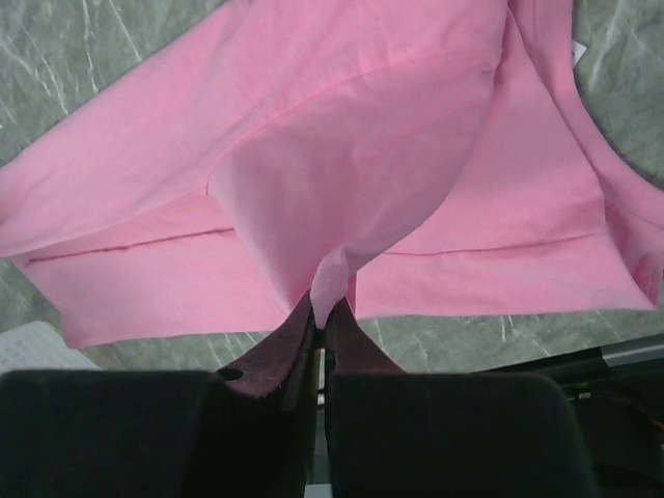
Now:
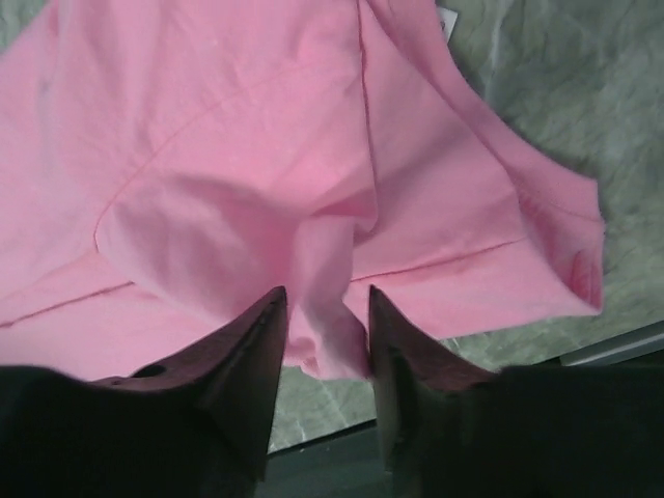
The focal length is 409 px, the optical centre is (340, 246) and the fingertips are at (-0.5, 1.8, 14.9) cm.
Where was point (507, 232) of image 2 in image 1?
[591, 226]
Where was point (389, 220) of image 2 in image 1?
[481, 204]
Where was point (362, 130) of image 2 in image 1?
[476, 116]
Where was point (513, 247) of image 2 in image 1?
[593, 239]
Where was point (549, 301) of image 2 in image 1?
[615, 291]
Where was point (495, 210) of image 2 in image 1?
[581, 207]
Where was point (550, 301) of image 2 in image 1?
[616, 291]
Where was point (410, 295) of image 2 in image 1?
[490, 272]
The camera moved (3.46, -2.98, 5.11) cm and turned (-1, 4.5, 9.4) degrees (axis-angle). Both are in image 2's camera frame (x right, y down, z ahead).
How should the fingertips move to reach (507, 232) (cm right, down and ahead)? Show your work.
Match in image 1: (591, 226)
Lens distortion: small
Without the rotation = (591, 226) rotated by (1, -4.5, -9.4) degrees = (542, 183)
Shift in y = 183 − 232 = -49 px
Pixels from centre = 183 − 246 = -63 px
Depth = (focal length × move down − pixels from centre × move ahead) ÷ shift = (409 × (-2.98) − (-63) × 5.11) ÷ (-49) = (-1218.82 − (-321.93)) ÷ (-49) = -896.89 ÷ (-49) = 18.3 cm
Right of the camera = (x − centre x) × depth ÷ focal length = (507 − 340) × 18.3 ÷ 409 = 7.5 cm
Down from the camera = (y − centre y) × depth ÷ focal length = (232 − 246) × 18.3 ÷ 409 = -0.6 cm
From the fingertips = (right, down, depth) − fingertips = (7.5, -0.6, 18.3) − (-0.5, 1.8, 14.9) = (8.0, -2.4, 3.4) cm
Between the fingers? no
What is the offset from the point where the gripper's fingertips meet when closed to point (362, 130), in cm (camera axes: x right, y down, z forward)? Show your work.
Match in image 1: (476, 116)
Lens distortion: small
Without the rotation = (476, 116) rotated by (1, -4.5, -9.4) degrees = (419, 93)
Shift in x = 419 − 362 = 57 px
Pixels from centre = 419 − 340 = 79 px
Depth = (focal length × move right − pixels from centre × move ahead) ÷ shift = (409 × 3.46 − 79 × 5.11) ÷ 57 = (1415.14 − 403.69) ÷ 57 = 1011.45 ÷ 57 = 17.7 cm
Right of the camera = (x − centre x) × depth ÷ focal length = (362 − 340) × 17.7 ÷ 409 = 1.0 cm
Down from the camera = (y − centre y) × depth ÷ focal length = (130 − 246) × 17.7 ÷ 409 = -5.0 cm
From the fingertips = (right, down, depth) − fingertips = (1.0, -5.0, 17.7) − (-0.5, 1.8, 14.9) = (1.5, -6.8, 2.8) cm
Between the fingers? no
